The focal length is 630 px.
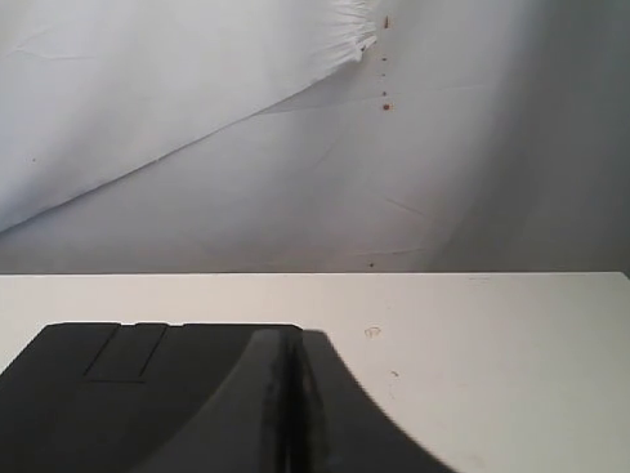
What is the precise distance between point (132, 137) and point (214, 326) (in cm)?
48.7

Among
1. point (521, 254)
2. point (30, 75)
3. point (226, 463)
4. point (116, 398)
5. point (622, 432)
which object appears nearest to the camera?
point (226, 463)

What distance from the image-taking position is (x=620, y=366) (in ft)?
1.756

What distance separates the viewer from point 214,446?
2.96 inches

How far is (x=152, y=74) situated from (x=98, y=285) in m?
0.326

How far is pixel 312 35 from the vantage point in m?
0.838

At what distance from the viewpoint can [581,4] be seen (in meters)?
0.841

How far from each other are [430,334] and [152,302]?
0.281 m

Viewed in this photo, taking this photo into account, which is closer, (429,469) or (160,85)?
(429,469)

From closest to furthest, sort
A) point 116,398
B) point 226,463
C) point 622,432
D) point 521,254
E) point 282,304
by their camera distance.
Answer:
point 226,463
point 116,398
point 622,432
point 282,304
point 521,254

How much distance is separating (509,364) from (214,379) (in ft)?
0.839

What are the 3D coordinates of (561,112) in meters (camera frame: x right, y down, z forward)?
(0.334, -0.169, 0.889)

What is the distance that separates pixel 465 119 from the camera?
35.11 inches

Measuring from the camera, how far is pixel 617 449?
444 millimetres

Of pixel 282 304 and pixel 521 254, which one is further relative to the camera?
pixel 521 254

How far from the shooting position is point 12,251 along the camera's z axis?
97.8 centimetres

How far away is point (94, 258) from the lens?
3.202 ft

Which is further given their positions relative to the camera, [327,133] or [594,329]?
[327,133]

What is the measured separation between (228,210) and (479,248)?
14.86 inches

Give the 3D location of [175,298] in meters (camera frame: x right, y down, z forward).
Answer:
(-0.145, 0.065, 0.657)

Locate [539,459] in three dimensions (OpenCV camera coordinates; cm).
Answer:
(14.8, 14.8, 43.5)

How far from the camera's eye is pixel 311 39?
840 mm

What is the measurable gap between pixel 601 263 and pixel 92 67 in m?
0.782
